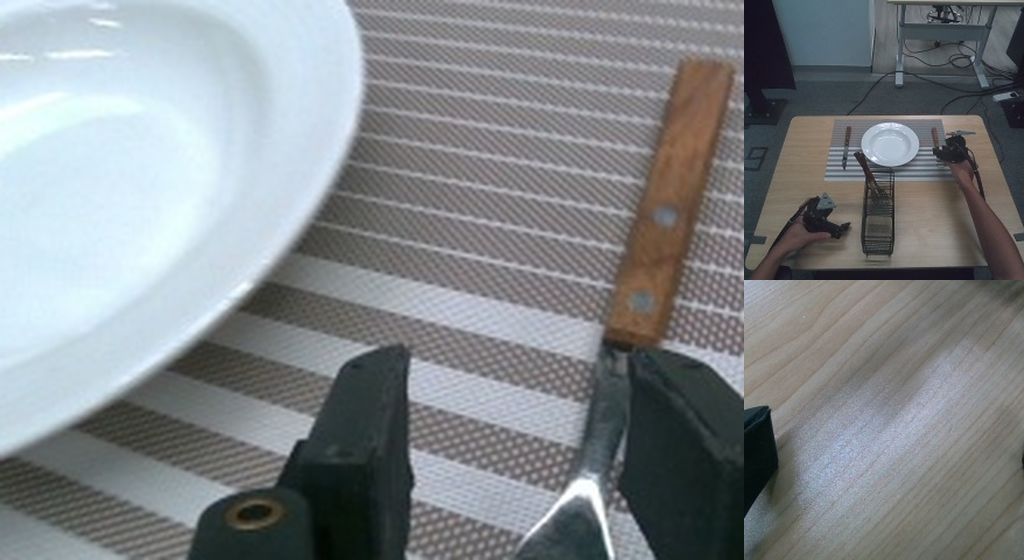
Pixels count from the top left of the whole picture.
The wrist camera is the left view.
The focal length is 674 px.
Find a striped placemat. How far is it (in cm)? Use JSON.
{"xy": [489, 227], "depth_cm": 18.2}
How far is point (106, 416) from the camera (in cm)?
16.6
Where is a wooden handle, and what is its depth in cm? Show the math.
Location: (667, 193)
Edges: (642, 194), (698, 211)
Size in the image = √((698 − 642)² + (211 − 194)²) = 59 px
Real size ≈ 1.4 cm
Distance = focal length × real size / size in the image = 674 × 1.4 / 59 = 16.0 cm
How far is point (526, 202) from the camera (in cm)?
18.5
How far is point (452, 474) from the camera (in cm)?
14.6
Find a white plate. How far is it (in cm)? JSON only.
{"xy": [40, 193], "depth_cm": 20.5}
